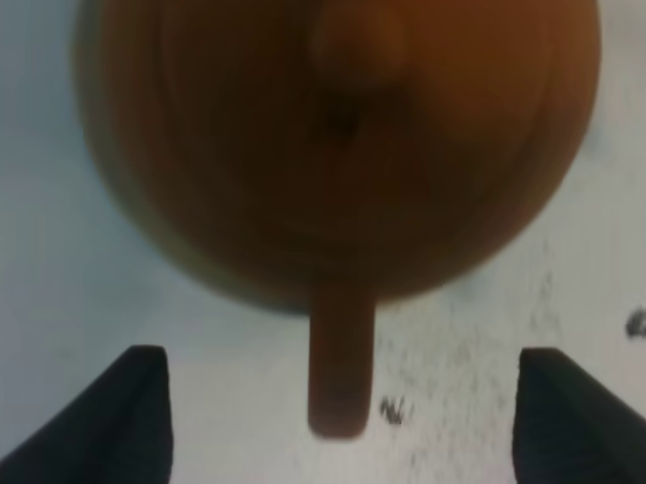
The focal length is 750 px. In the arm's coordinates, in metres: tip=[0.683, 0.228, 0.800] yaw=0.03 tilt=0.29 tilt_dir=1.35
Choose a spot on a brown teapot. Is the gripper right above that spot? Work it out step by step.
Brown teapot: pixel (336, 86)
Where the gripper would land: (345, 357)
Gap right in the image ~ -0.003 m
Gap up in the image ~ 0.047 m
Image right, in the arm's axes = (cos(yaw), sin(yaw)) = (cos(0.03), sin(0.03)) = (1.000, 0.030)
Image up, in the arm's axes = (-sin(yaw), cos(yaw)) = (-0.030, 1.000)
Move = gap right * image right + gap up * image up = -0.003 * (1.000, 0.030) + 0.047 * (-0.030, 1.000) = (-0.004, 0.047) m
New position = tip + move = (0.683, 0.228) + (-0.004, 0.047) = (0.679, 0.275) m
Length of the move = sqrt((-0.004)**2 + 0.047**2) = 0.047 m
Lined up (within 0.02 m)? 0.047 >= 0.02, so no
